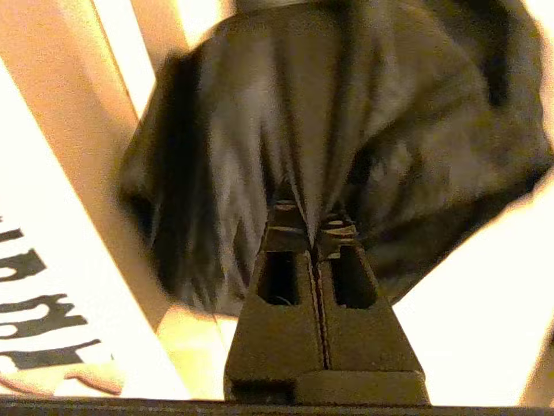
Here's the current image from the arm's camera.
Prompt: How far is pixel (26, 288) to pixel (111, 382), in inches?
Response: approx 13.8 inches

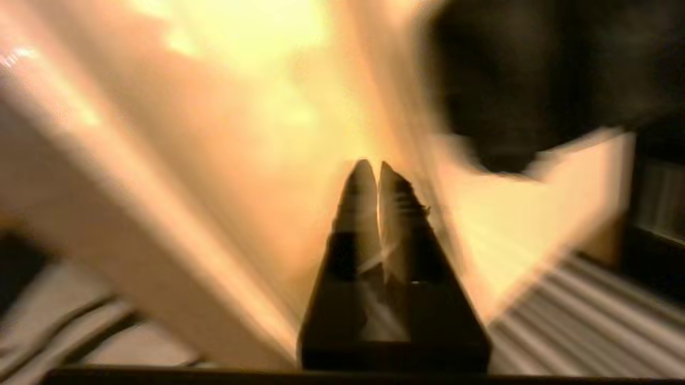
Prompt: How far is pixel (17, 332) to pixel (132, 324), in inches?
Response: approx 6.3 inches

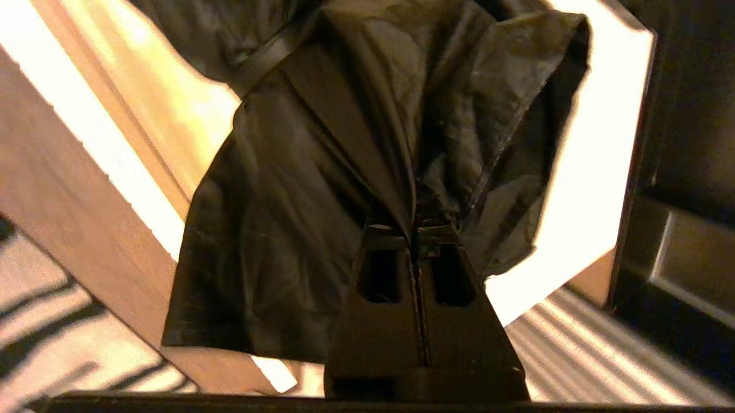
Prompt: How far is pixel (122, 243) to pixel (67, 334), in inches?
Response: approx 7.4 inches

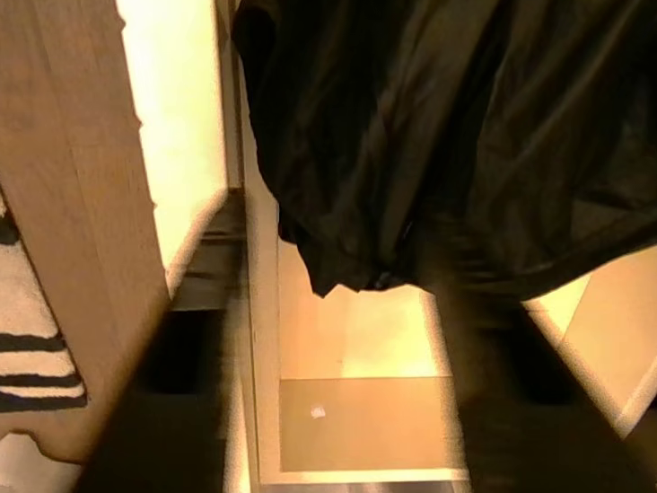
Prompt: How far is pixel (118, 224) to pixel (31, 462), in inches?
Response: approx 17.4 inches

